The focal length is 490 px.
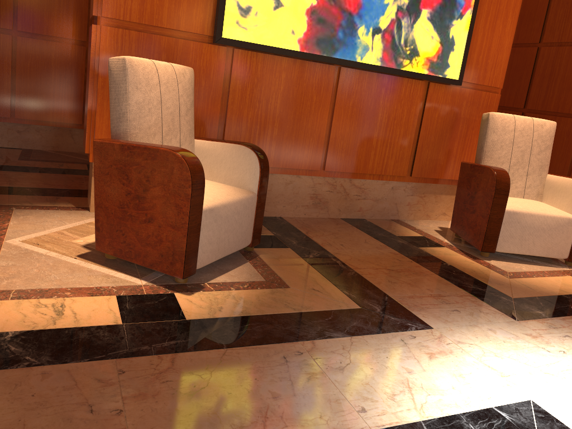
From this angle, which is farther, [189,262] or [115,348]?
[189,262]

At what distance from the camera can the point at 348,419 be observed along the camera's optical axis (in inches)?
57.3

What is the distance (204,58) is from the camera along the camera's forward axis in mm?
3102

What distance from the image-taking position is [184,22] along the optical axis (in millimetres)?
3000

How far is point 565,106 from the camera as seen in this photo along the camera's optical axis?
18.8 ft

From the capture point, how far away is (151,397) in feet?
4.68

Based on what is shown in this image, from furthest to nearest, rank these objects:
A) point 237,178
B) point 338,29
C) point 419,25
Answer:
point 419,25
point 338,29
point 237,178

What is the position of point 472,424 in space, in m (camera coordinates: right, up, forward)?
(0.57, -0.70, 1.52)

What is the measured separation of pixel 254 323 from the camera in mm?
1960

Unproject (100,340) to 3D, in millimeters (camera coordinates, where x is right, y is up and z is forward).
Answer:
(-631, -495, 1682)

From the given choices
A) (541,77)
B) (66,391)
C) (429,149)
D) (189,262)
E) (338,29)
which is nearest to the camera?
(66,391)

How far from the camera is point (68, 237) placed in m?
2.60

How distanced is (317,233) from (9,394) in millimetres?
2237

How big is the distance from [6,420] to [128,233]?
1.07 metres

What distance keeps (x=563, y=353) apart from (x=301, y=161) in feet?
6.65

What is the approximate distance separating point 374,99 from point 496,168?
994 mm

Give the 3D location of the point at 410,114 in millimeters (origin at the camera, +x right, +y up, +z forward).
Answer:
(967, 619, 3836)

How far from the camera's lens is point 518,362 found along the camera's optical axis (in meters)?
1.94

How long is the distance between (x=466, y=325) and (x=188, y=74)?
6.16 ft

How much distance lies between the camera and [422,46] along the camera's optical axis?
12.0 feet

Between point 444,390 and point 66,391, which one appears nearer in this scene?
point 66,391

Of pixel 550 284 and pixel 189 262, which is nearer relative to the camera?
pixel 189 262

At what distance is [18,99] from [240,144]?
3082 mm
